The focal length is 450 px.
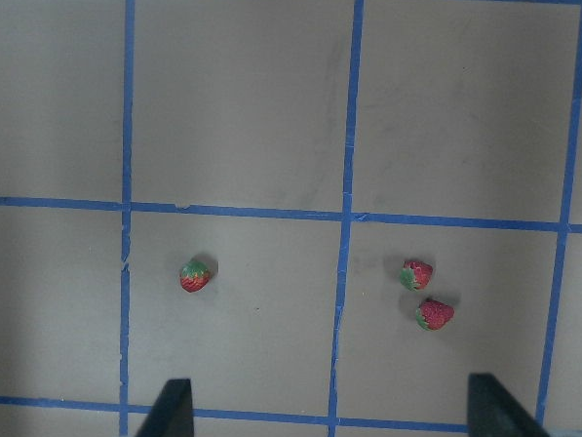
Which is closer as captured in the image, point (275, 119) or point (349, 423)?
point (275, 119)

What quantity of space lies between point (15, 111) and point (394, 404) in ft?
1.744

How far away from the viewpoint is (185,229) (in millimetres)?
500

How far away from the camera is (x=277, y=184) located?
49.2cm

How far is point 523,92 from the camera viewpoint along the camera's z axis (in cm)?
47.4

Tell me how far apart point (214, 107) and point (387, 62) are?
18.8 centimetres

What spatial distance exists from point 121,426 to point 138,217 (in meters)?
0.249

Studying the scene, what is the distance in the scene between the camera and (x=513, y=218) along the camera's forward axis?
48.8 centimetres

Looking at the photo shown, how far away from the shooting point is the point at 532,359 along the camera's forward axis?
0.503 meters

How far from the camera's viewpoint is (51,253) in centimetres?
50.7

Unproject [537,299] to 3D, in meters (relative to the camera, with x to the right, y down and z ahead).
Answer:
(0.272, 0.090, 0.496)

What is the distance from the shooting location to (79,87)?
1.600 feet

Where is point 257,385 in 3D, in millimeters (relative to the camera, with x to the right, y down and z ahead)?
(-38, 191, 516)

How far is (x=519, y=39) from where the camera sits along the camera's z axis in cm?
46.8

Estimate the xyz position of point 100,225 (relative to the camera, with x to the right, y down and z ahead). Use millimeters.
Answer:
(-211, 8, 502)

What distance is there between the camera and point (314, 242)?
0.497m

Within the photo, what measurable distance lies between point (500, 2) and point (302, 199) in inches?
11.30

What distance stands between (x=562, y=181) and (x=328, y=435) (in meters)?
0.383

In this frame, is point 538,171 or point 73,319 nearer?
point 538,171

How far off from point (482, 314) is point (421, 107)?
0.236 meters
